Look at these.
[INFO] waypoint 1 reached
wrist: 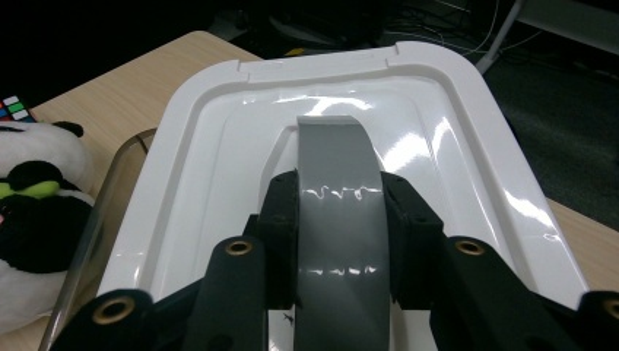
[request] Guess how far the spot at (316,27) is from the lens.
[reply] roughly 184.2 centimeters
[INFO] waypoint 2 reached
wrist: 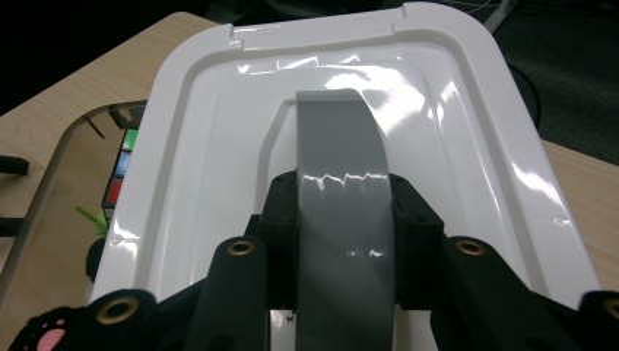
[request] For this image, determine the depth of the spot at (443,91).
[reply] roughly 14.5 centimeters
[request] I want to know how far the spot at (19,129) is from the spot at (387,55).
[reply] roughly 55.2 centimeters
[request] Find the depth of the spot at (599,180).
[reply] roughly 36.0 centimeters
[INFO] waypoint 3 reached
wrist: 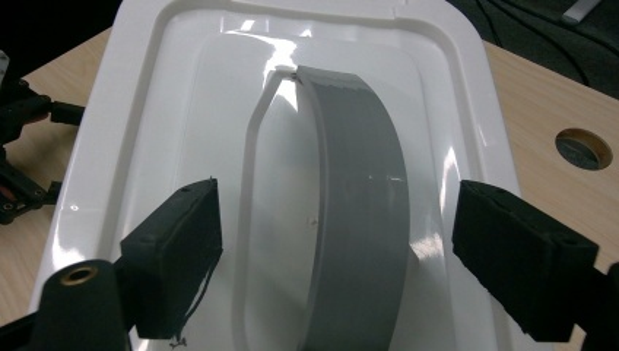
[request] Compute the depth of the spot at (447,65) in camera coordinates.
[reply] roughly 18.3 centimeters
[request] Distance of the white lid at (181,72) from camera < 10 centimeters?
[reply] no
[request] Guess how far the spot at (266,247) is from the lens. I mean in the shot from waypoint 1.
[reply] roughly 7.4 centimeters
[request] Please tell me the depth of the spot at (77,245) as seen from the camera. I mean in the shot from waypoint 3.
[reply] roughly 10.7 centimeters
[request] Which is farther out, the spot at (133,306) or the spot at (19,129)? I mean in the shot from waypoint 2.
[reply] the spot at (19,129)
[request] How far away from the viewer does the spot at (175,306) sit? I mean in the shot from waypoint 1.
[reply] roughly 6.4 centimeters
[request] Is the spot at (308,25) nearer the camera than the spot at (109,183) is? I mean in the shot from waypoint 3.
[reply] no
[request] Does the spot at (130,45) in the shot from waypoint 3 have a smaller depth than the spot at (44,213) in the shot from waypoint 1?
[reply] yes
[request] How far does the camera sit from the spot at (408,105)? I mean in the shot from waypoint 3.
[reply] roughly 17.2 centimeters
